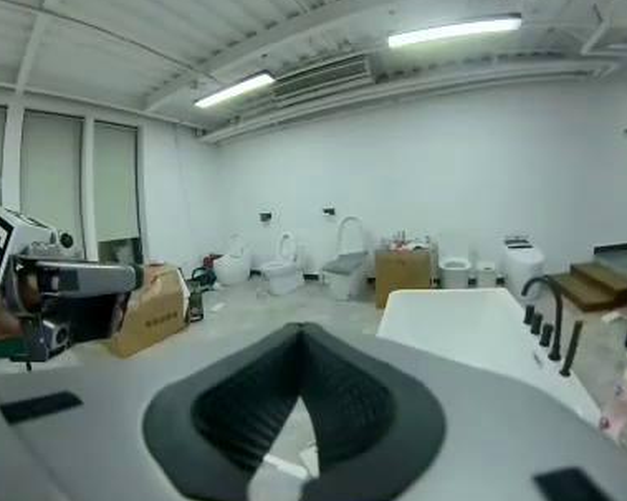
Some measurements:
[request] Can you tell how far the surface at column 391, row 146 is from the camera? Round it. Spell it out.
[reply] Three hundred four centimetres.
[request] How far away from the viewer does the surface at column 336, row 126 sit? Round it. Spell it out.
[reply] Three hundred twenty-seven centimetres.
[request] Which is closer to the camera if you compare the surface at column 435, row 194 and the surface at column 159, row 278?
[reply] The surface at column 159, row 278.
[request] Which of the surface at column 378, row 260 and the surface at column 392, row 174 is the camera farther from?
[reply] The surface at column 392, row 174.
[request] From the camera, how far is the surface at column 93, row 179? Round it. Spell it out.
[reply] Two hundred forty-nine centimetres.
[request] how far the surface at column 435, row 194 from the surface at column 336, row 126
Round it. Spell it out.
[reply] One hundred sixty-six centimetres.
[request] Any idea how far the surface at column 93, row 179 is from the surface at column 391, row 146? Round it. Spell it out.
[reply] Four hundred centimetres.
